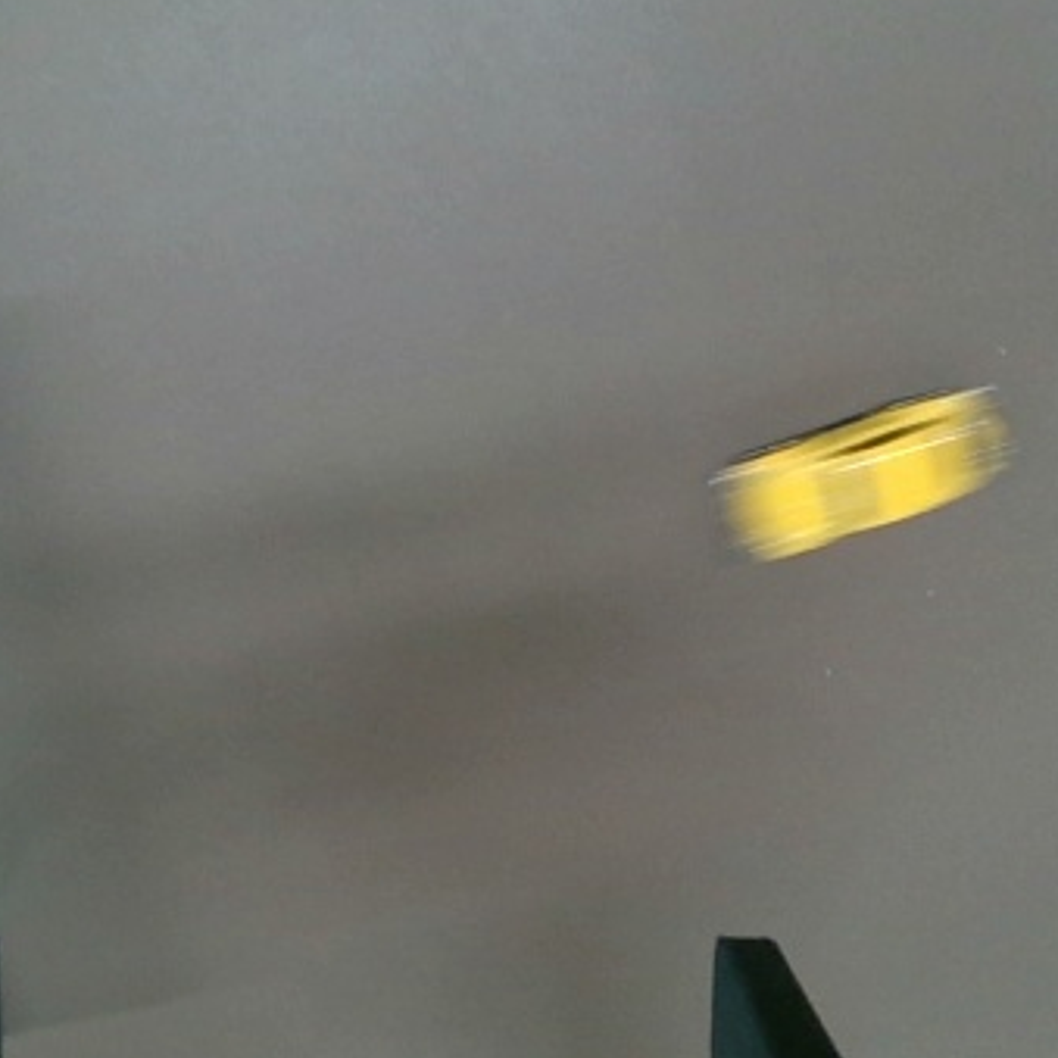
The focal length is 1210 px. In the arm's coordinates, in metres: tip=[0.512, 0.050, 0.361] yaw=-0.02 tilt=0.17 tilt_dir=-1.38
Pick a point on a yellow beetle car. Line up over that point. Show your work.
Yellow beetle car: at (897, 463)
Going straight down, the gripper lands at: (380, 427)
Gap right in the image ≈ 0.229 m
Gap up in the image ≈ -0.024 m
Image right, in the arm's axes = (cos(yaw), sin(yaw)) = (cos(-0.02), sin(-0.02)) = (1.000, -0.020)
Image up, in the arm's axes = (-sin(yaw), cos(yaw)) = (0.020, 1.000)
Move = gap right × image right + gap up × image up = 0.229 × (1.000, -0.020) + (-0.024) × (0.020, 1.000) = (0.229, -0.029) m
Goal = tip + move = (0.512, 0.050) + (0.229, -0.029) = (0.741, 0.021) m
Distance to move = √(0.229² + (-0.029)²) = 0.231 m
Lined up before moving (within 0.02 m)? 0.231 ≥ 0.02, so no
